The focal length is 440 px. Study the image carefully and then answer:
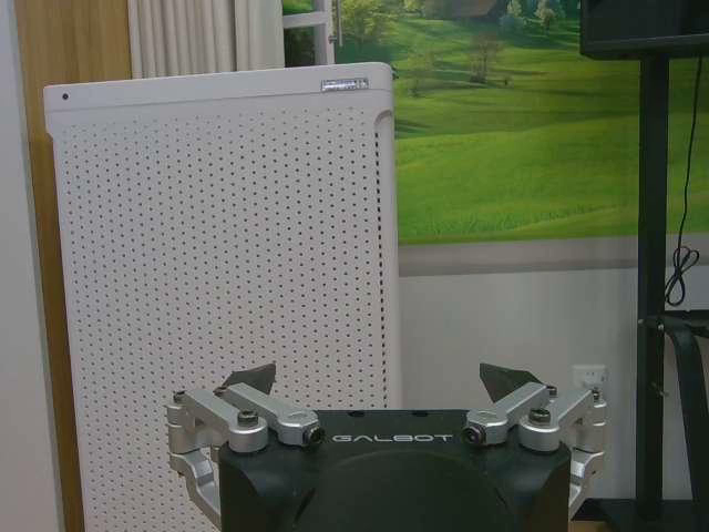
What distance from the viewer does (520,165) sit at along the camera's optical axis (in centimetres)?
114.8

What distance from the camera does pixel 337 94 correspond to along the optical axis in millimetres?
653

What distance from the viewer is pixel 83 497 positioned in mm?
751

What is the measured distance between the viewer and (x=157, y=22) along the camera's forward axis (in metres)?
1.05

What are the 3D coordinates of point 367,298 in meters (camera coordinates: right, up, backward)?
(0.018, -0.040, -0.676)

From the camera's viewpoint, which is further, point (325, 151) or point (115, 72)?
point (115, 72)

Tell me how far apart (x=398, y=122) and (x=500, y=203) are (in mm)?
346

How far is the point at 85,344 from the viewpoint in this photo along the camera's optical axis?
72.6cm

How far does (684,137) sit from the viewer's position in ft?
3.62

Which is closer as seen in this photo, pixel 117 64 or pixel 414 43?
pixel 117 64

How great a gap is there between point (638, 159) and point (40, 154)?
53.08 inches

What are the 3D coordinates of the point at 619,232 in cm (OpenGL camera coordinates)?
(69.7, 10.8, -113.7)

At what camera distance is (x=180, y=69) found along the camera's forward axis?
1048 mm

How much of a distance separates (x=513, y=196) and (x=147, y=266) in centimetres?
90.5

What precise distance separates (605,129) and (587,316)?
1.619 ft

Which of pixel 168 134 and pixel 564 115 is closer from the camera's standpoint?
pixel 168 134

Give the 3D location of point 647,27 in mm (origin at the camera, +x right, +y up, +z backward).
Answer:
(582, 491, -858)

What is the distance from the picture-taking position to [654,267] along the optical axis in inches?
39.39

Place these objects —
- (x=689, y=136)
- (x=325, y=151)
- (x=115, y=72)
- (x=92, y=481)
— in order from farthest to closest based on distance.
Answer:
1. (x=689, y=136)
2. (x=115, y=72)
3. (x=92, y=481)
4. (x=325, y=151)

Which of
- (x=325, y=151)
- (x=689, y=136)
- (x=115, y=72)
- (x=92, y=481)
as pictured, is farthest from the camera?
(x=689, y=136)

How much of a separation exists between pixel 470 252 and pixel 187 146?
77.6cm

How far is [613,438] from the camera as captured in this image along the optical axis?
118.0 centimetres

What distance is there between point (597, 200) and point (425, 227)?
453mm
